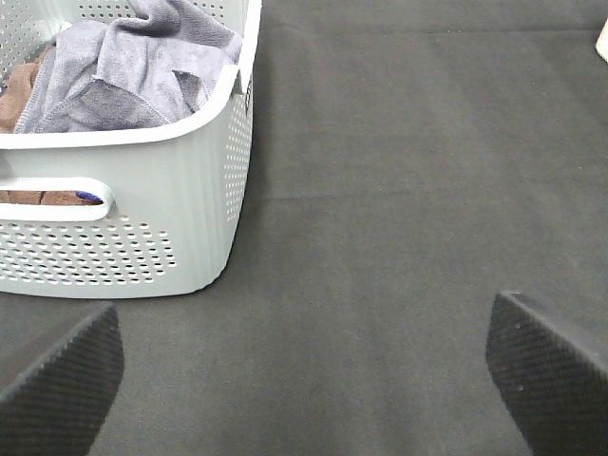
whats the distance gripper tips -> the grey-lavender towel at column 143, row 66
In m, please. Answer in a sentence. The fingertips are 0.441 metres from the grey-lavender towel at column 143, row 66.
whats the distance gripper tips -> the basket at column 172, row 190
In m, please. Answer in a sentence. The fingertips are 0.189 metres from the basket at column 172, row 190.
